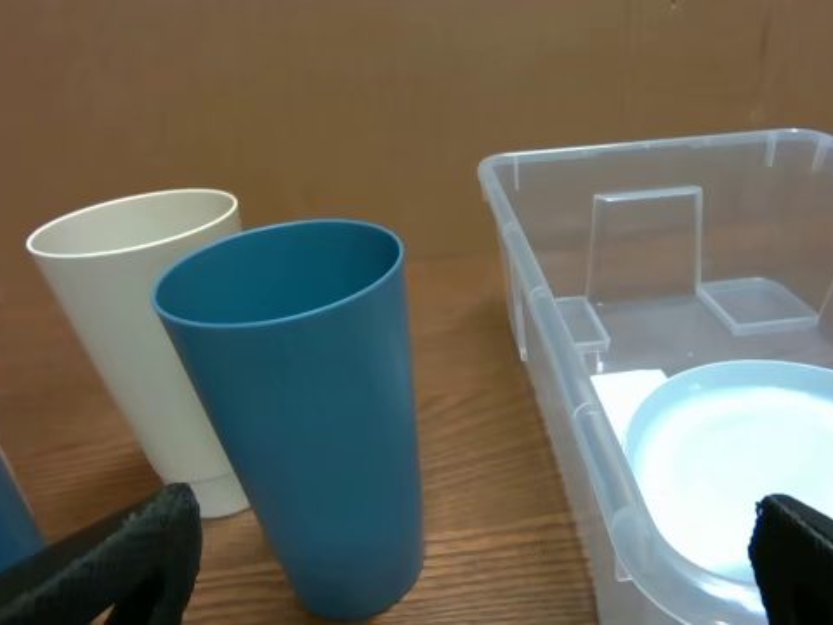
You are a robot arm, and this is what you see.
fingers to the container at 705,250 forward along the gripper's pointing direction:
39 cm
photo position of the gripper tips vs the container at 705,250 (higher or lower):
lower
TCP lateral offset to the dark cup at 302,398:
6 cm to the left
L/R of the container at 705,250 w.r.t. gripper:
right
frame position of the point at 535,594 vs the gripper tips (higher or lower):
lower
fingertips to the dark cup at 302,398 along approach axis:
8 cm
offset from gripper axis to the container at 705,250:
19 cm to the right, 9 cm down
